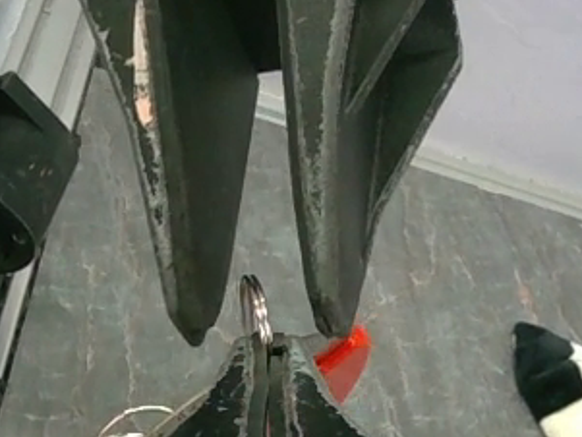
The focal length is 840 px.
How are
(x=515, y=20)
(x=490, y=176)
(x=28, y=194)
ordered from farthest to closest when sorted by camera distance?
(x=490, y=176) → (x=515, y=20) → (x=28, y=194)

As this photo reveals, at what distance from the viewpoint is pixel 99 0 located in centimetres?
15.2

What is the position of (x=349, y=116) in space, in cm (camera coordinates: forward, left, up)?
(15.2, -1.0, 1.8)

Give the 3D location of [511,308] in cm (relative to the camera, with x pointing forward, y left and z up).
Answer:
(65.9, -17.3, -7.1)

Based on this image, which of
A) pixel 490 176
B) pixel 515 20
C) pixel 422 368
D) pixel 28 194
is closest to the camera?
pixel 28 194

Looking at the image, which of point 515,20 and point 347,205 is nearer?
point 347,205

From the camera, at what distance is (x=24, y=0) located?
653 mm

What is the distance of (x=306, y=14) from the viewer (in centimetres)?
14.2

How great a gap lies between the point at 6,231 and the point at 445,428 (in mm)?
327

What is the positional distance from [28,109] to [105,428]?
0.188m

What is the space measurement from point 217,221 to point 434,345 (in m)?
0.465

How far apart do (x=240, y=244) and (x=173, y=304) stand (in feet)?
1.452

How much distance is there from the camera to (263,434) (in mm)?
103

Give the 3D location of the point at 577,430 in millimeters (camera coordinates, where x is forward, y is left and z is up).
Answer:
(576, -199, -147)

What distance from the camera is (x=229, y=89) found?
7.23 inches

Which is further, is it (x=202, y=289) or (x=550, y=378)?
(x=550, y=378)

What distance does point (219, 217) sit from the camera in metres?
0.166

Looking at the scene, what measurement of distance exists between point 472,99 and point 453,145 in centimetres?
4.5

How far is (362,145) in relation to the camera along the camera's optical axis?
6.44 inches

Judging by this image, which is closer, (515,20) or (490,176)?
(515,20)

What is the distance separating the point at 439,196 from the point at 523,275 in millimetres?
94

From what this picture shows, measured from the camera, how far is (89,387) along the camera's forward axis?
48.5 centimetres

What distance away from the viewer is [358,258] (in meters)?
0.155
